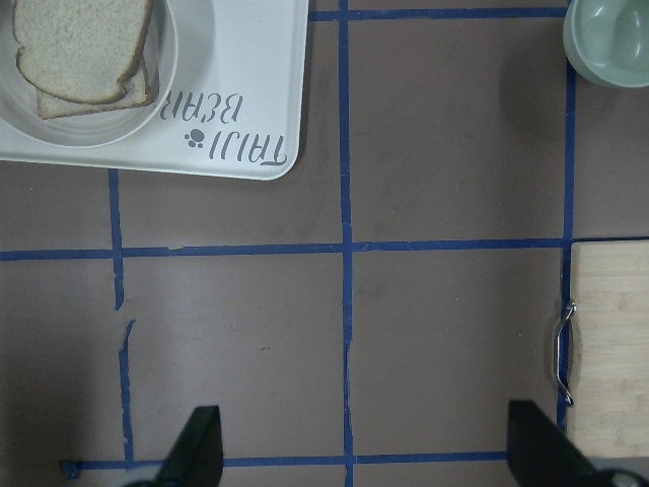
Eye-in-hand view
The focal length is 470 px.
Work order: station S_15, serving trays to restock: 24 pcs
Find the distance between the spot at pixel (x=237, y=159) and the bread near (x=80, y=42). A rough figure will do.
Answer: 7 in
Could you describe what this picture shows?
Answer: A gripper looks down on a grey-brown surface marked with a grid of blue tape, with sliced bread in a dish on a white tray, a pale green bowl and a wooden board around the edges.
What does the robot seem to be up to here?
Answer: It seems to be set up for a food-handling task, though nothing is being gripped yet.
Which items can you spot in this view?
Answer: There are slices of bread in a clear round dish, a white tray, a pale green bowl, a light wooden board with a metal handle, blue tape lines and two dark gripper fingers.
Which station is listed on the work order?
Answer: The work order lists station S_15.
